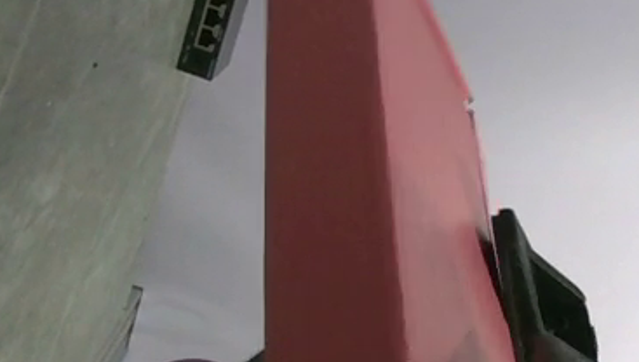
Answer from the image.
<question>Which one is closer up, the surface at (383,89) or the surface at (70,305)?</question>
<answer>The surface at (383,89)</answer>
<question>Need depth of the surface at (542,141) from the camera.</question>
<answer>744 millimeters</answer>
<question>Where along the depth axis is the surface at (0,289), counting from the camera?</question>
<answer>312 millimeters</answer>
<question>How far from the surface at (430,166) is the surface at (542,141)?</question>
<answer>637 millimeters</answer>
